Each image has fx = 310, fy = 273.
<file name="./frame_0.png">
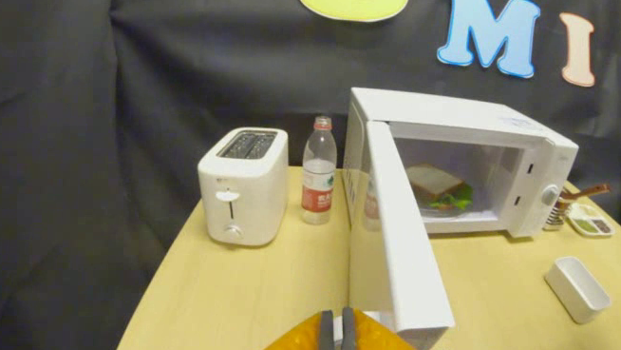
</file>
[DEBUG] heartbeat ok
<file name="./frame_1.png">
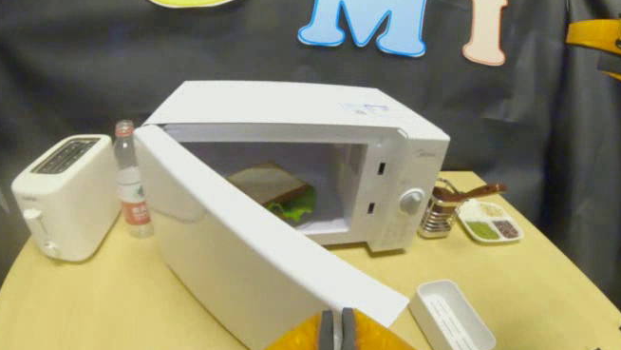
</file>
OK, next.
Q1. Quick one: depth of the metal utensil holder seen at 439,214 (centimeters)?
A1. 57.2 centimeters

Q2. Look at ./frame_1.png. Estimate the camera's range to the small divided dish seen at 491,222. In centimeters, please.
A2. 64.6 centimeters

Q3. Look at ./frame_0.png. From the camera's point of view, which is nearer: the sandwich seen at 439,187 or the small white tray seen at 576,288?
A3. The small white tray

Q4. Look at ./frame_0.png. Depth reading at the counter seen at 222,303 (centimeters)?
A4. 42.3 centimeters

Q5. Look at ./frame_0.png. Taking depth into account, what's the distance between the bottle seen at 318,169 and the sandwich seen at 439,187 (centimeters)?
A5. 29.7 centimeters

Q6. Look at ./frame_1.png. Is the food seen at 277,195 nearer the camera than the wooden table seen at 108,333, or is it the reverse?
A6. The wooden table

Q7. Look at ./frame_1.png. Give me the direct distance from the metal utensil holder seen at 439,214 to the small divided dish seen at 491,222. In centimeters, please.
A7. 20.2 centimeters

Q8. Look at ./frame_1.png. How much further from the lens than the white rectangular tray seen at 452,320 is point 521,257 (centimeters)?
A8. 16.8 centimeters

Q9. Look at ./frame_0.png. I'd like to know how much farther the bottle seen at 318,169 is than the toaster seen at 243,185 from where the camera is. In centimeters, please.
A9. 9.8 centimeters

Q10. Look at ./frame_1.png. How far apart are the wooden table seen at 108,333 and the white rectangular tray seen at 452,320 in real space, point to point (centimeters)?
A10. 52.5 centimeters

